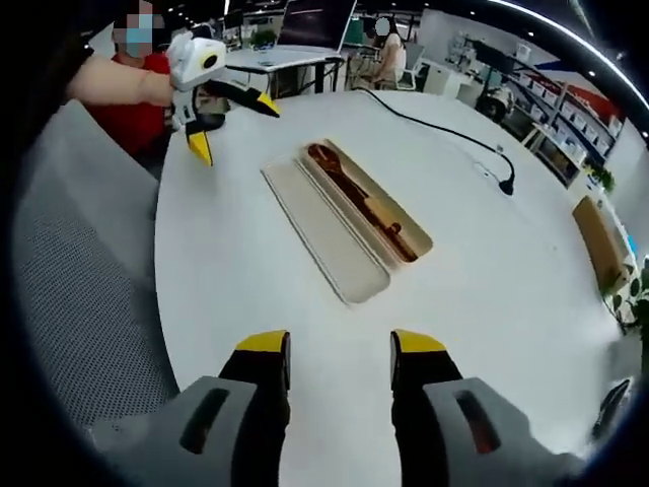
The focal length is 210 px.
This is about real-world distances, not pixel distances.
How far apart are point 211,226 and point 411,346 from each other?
0.247 metres

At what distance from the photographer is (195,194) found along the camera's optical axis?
266 mm

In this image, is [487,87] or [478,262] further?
[487,87]

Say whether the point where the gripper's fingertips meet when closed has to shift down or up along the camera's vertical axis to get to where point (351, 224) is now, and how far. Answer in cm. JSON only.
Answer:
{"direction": "up", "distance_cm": 7.1}

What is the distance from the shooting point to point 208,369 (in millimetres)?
142

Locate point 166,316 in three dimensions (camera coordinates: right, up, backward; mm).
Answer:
(-178, -82, -164)

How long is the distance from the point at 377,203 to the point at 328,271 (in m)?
0.099

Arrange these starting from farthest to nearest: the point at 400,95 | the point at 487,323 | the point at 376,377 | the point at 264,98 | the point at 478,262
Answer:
the point at 400,95
the point at 264,98
the point at 478,262
the point at 487,323
the point at 376,377

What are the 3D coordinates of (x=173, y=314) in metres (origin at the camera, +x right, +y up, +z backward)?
(-0.168, -0.079, -0.167)

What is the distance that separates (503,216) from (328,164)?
0.309m

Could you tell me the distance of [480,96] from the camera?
2793 mm

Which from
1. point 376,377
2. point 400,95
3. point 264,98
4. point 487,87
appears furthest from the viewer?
point 487,87

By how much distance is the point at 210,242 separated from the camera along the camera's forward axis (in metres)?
0.220

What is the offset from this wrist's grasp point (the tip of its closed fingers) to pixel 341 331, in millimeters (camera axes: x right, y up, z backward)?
(-6, -27, -50)

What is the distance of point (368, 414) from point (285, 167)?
1.051ft

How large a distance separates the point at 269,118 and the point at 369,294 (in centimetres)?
43.1

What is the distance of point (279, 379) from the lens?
0.067m

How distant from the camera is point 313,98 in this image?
50.0cm

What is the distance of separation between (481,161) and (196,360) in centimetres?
60.4

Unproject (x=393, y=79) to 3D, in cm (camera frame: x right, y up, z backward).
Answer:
(61.6, 166.0, -173.0)

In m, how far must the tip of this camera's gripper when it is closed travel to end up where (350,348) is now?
0.058

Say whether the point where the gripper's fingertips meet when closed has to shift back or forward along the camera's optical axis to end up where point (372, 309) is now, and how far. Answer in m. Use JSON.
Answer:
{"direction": "forward", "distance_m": 0.064}

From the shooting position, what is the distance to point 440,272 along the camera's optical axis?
0.718 ft

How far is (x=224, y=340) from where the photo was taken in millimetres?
162

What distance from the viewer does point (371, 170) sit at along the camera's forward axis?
31.3 cm

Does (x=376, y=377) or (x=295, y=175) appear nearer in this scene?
(x=376, y=377)

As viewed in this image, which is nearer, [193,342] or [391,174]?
[193,342]
